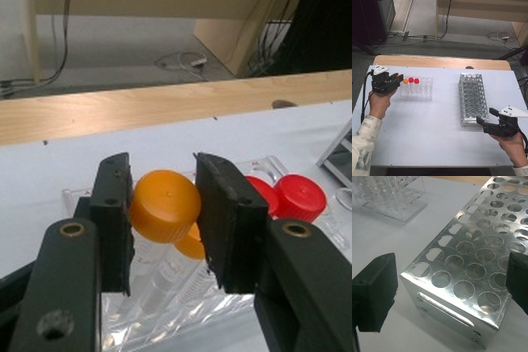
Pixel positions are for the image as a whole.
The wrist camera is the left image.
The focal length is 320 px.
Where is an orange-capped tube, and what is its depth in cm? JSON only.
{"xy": [162, 206], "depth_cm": 9.1}
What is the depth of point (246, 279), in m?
0.08
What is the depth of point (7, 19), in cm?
201.9
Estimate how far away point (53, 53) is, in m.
1.76
